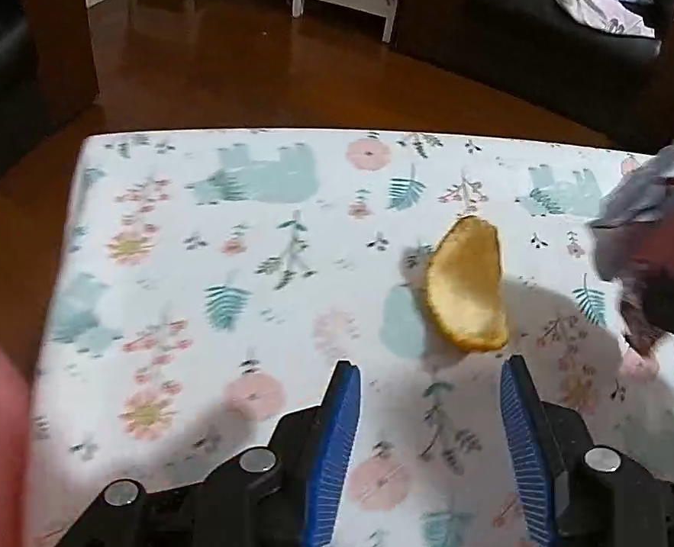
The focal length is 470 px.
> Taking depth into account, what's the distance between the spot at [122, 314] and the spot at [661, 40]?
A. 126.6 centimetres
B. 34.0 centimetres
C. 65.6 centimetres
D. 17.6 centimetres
A
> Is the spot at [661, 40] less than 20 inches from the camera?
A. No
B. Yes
A
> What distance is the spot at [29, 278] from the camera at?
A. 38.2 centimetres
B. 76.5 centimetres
B
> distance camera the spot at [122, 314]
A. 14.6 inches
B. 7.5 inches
B
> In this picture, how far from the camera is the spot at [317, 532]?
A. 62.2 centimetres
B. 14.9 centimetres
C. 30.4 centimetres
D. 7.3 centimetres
D
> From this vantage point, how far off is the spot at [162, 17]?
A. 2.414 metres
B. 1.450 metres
B
